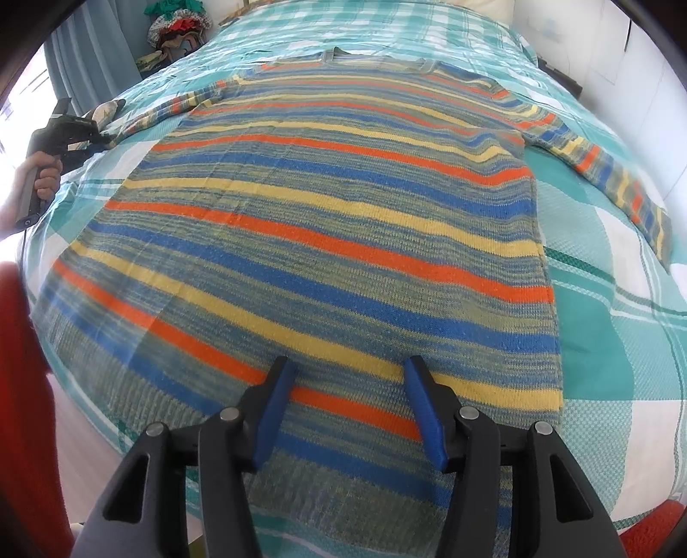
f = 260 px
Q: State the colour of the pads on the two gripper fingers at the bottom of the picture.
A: The pads on the gripper fingers are dark blue.
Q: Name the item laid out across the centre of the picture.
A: A striped long-sleeved top
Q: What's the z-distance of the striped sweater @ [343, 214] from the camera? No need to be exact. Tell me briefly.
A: Relative to the camera, the striped sweater @ [343, 214] sits at a depth of 5 inches.
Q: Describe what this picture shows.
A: A striped long-sleeved top is spread out on a bed with a teal and white checked cover, with black gripper fingers in the foreground and a hand holding a black device at the left.
